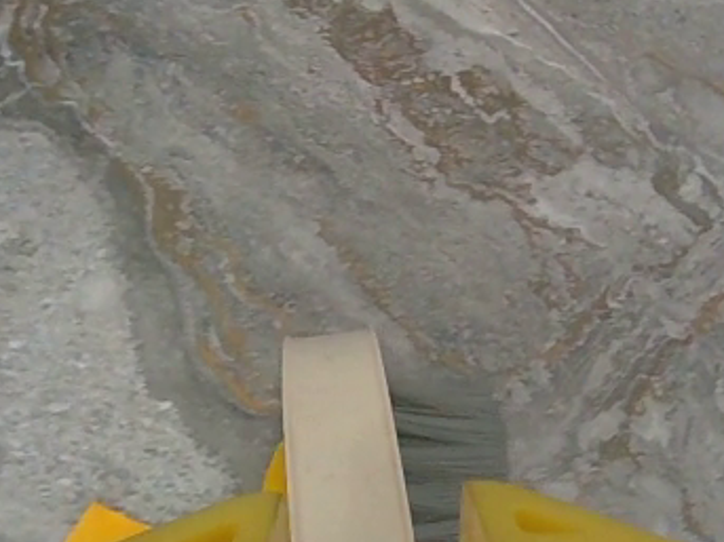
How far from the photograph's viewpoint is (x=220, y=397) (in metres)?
0.240

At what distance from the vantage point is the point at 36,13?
274mm

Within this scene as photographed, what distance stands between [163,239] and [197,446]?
0.063 m

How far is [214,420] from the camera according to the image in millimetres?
238

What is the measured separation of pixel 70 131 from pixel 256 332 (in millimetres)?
89

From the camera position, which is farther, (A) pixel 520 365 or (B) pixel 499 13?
(B) pixel 499 13

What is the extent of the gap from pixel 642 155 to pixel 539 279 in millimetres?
61

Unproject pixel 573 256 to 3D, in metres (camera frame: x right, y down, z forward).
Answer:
(0.068, -0.005, 0.265)

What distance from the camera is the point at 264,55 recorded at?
277 mm

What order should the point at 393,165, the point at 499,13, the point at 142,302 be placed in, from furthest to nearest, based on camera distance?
the point at 499,13, the point at 393,165, the point at 142,302

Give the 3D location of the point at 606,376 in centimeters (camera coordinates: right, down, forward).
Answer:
(7.5, 3.2, 25.3)

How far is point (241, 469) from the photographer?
0.770 ft

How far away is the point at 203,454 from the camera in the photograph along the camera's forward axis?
23.5 centimetres

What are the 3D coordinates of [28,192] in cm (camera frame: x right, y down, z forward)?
(-10.3, -2.4, 25.4)

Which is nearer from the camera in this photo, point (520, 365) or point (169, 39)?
point (520, 365)

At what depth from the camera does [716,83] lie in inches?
11.49

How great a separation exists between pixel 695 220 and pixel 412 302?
0.101 meters

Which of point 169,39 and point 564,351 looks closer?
point 564,351

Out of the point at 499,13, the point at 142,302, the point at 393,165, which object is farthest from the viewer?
the point at 499,13

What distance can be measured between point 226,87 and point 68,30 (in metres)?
0.058

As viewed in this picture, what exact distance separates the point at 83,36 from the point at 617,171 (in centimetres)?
18.6

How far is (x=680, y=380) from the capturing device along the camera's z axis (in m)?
0.255

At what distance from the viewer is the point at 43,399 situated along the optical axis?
0.771 ft
